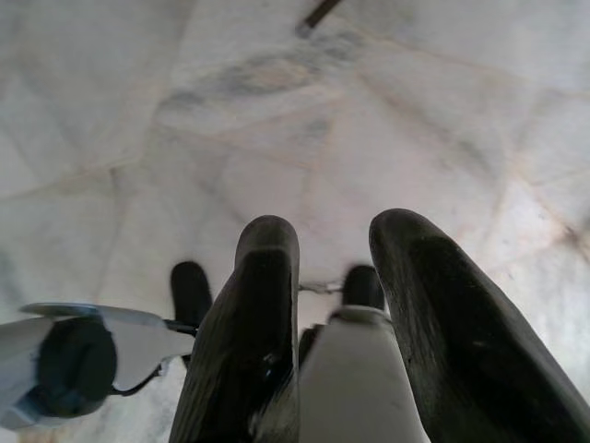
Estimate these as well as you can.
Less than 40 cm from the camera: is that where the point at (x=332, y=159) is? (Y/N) N
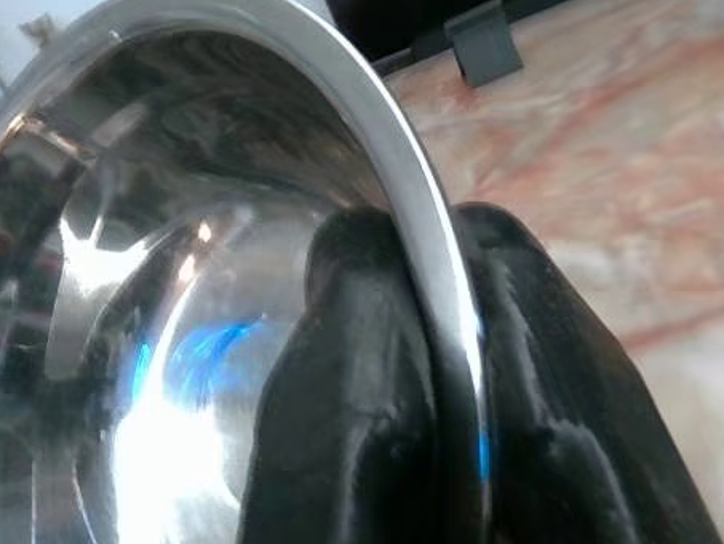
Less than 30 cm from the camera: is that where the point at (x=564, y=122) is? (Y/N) N
